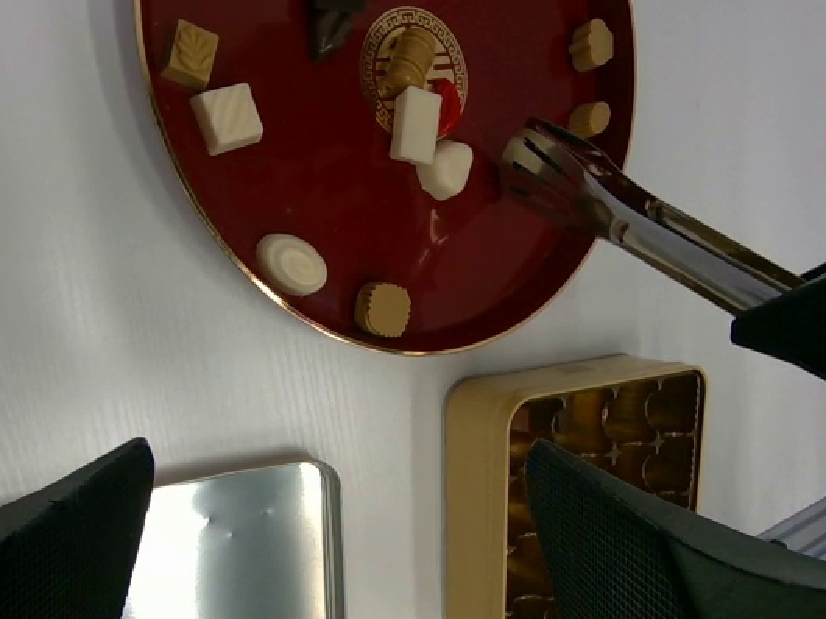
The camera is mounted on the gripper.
[INFO] the white square located at <228, 116> est. width: 2.8 cm.
[INFO] the plate located at <480, 264> observed depth: 37.2 cm.
